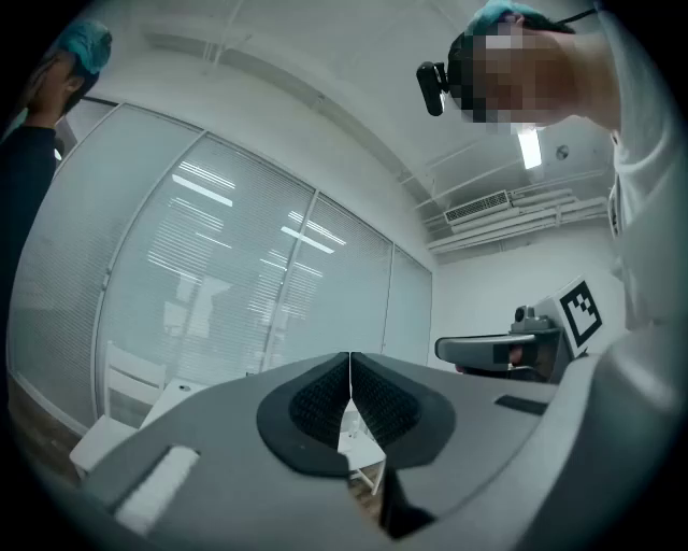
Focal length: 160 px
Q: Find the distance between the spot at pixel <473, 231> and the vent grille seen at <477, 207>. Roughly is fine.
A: Approximately 36 centimetres.
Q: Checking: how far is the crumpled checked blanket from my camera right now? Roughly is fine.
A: I don't see a crumpled checked blanket.
